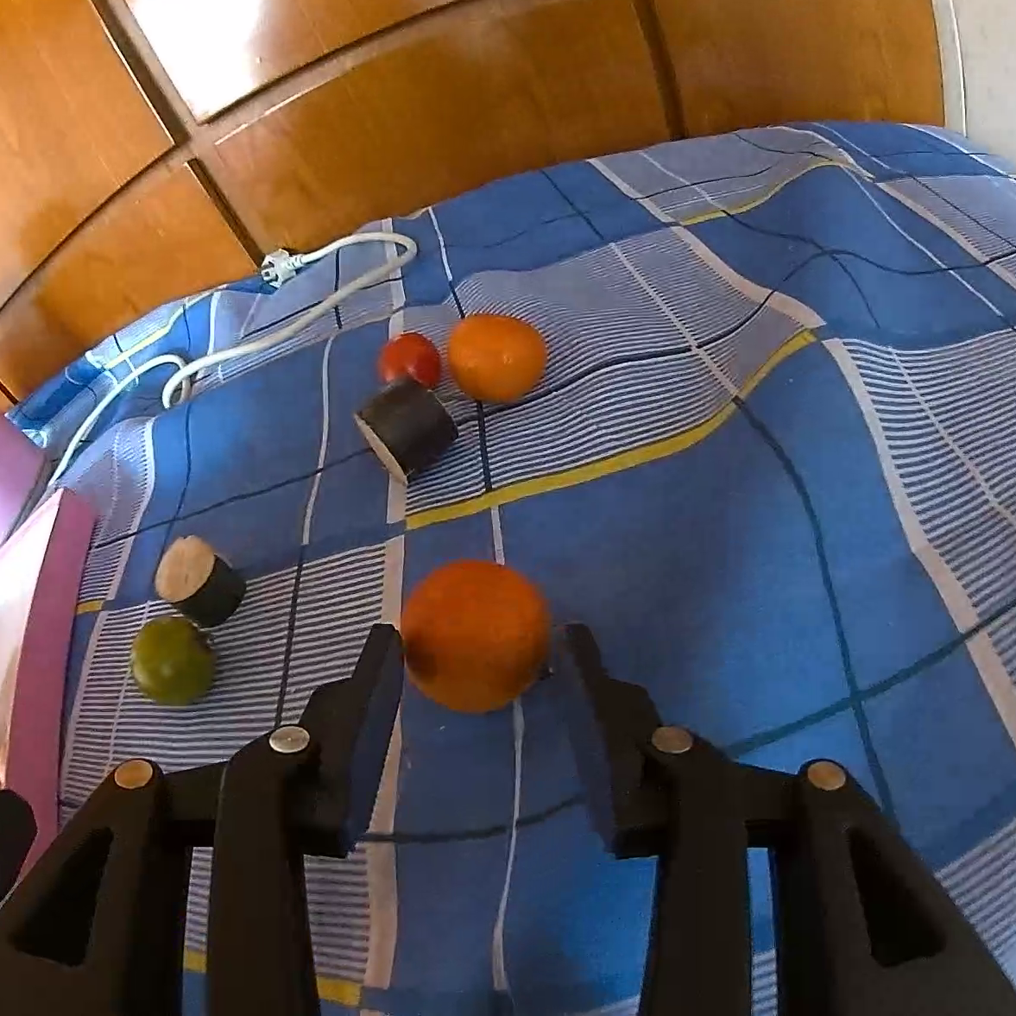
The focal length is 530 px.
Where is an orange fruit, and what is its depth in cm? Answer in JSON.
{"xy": [473, 627], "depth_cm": 11.6}
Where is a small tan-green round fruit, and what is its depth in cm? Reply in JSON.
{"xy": [171, 655], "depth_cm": 15.8}
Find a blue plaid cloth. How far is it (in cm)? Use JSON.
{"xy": [837, 457], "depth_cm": 13.0}
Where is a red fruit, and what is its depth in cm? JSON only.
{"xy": [406, 355], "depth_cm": 22.7}
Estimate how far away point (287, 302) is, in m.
0.347
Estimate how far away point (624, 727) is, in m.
0.082
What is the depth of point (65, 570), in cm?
23.1
